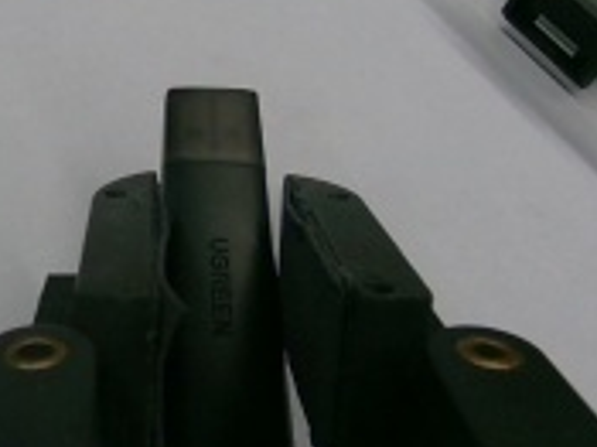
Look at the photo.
1. Is point 533,243 at a shallower depth than the small black stick-shaped adapter @ 216,298? Write 1 for yes and 0 for no.
0
2. What's the length of the vector from the small black stick-shaped adapter @ 216,298 to point 110,39? Round it. Tell me briefly.
The small black stick-shaped adapter @ 216,298 and point 110,39 are 0.10 metres apart.
3. What's the range from the camera to point 574,192? Round it. Tell me briefly.
The distance between the lens and point 574,192 is 0.17 metres.
4. Looking at this photo, is point 199,288 farther from the camera than point 510,104? Write 1 for yes and 0 for no.
0
5. Distance of point 11,233 from the lens? Round it. Tell me briefly.
In camera coordinates, point 11,233 has a depth of 0.13 metres.
6. how far apart point 11,233 and point 510,104
Round it. Tell me briefly.
The segment joining point 11,233 and point 510,104 has a length of 0.11 metres.
7. Camera distance of point 390,97? Round it. Tell me briefly.
The camera is separated from point 390,97 by 0.17 metres.
